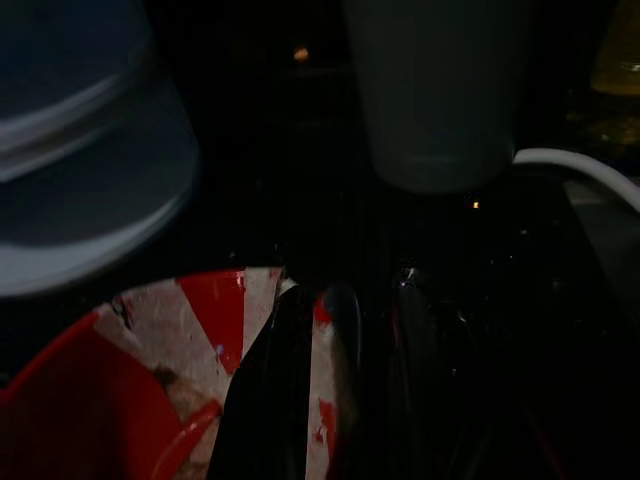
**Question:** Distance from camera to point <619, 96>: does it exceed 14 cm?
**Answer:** Yep

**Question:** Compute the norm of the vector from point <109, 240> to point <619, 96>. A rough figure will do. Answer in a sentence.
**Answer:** In the real scene, point <109, 240> and point <619, 96> are separated by 39 cm, point to point.

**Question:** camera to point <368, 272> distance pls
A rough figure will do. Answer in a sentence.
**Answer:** The z-distance from the camera to point <368, 272> is 25 cm.

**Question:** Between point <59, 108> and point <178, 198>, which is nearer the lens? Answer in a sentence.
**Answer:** Between point <178, 198> and point <59, 108>, the one more in the foreground is point <59, 108>.

